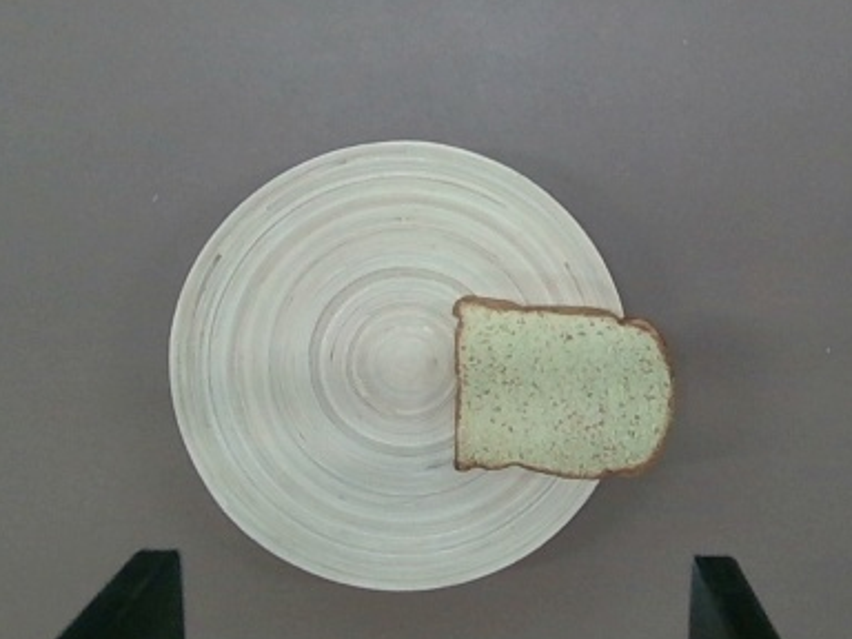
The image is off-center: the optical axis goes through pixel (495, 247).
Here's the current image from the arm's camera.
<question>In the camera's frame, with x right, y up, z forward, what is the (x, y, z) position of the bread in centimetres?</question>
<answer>[4.4, -9.0, 55.0]</answer>
